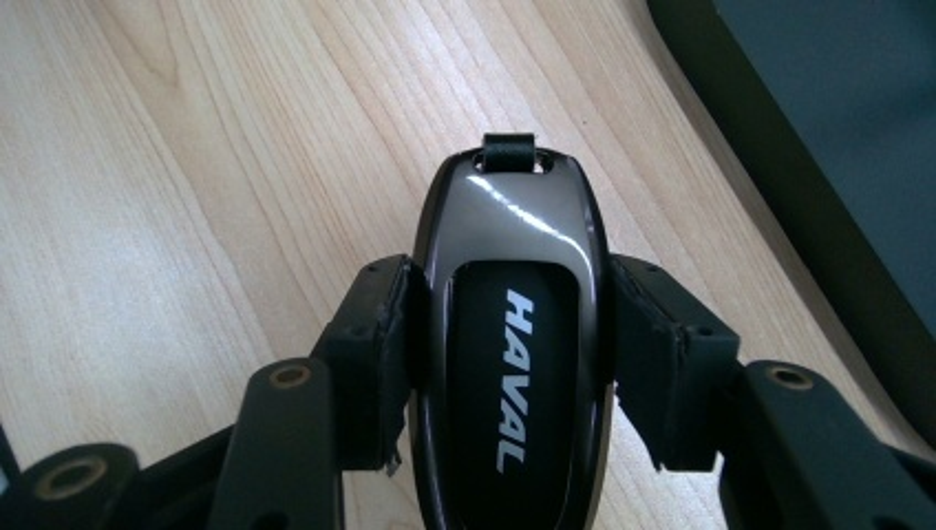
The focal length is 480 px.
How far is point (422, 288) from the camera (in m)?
0.09
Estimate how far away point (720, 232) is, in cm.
16.9
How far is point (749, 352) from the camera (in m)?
0.16
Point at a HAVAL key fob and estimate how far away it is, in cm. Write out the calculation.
Location: (511, 374)
Edge pixels: (418, 331), (599, 331)
Size in the image = 599 - 418 = 181 px
Physical size ≈ 3.4 cm
Depth = focal length · physical size / size in the image = 480 · 3.4 / 181 = 9.0 cm
